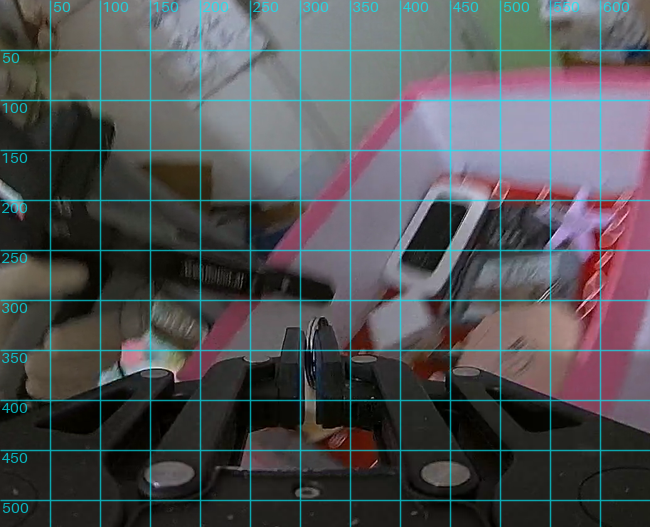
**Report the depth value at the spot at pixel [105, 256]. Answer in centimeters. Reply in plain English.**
The camera is separated from the spot at pixel [105, 256] by 22.3 cm.

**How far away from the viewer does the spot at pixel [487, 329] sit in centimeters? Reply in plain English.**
In this image, the depth of the spot at pixel [487, 329] is roughly 26.4 cm.

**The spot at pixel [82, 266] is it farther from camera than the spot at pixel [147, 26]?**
no

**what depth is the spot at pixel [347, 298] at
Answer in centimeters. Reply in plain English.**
Measured from the camera, the spot at pixel [347, 298] is 35.8 cm away.

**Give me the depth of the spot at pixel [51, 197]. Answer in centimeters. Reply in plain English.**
The camera is separated from the spot at pixel [51, 197] by 20.6 cm.

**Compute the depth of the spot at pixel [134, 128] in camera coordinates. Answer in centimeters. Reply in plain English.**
From where the picture was taken, the spot at pixel [134, 128] is about 115.6 cm away.

